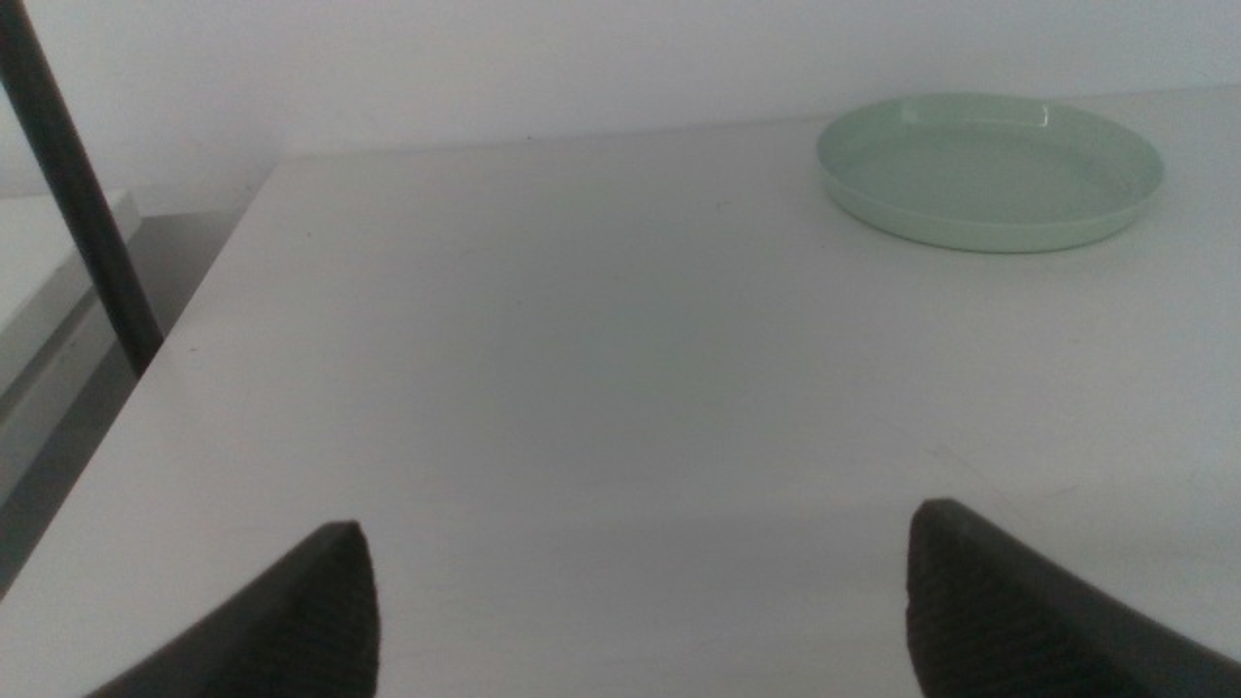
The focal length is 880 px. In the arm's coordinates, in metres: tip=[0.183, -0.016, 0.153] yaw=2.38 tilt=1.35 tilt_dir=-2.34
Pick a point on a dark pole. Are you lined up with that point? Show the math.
Dark pole: at (35, 99)
Going straight down, the gripper lands: below the image
Error right in the image ≈ -0.235 m
Error up in the image ≈ 0.268 m
Image right, in the arm's axes = (cos(yaw), sin(yaw)) = (cos(2.38), sin(2.38)) = (-0.724, 0.690)
Image up, in the arm's axes = (-sin(yaw), cos(yaw)) = (-0.690, -0.724)
Move = error right × image right + error up × image up = -0.235 × (-0.724, 0.690) + 0.268 × (-0.690, -0.724) = (-0.015, -0.356) m
Target = tip + move = (0.183, -0.016) + (-0.015, -0.356) = (0.168, -0.372) m
Distance to move = √((-0.015)² + (-0.356)²) = 0.356 m
Lined up (within 0.02 m)? 0.356 ≥ 0.02, so no
